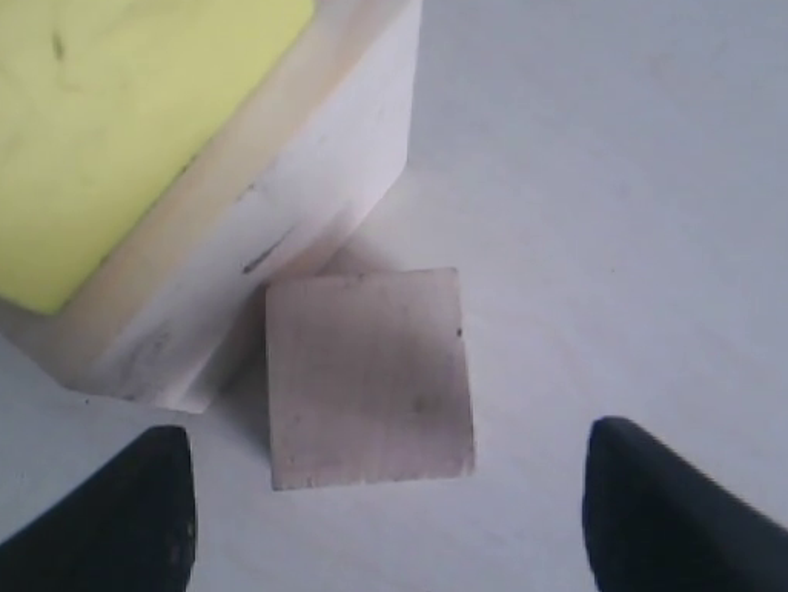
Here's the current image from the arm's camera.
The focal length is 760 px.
Q1. I'm trying to aim at the yellow cube at [69, 62] — tell me the sideways and up/down shift. Round it. Reply in plain English.
A1. Shift 3 cm to the left and 7 cm up.

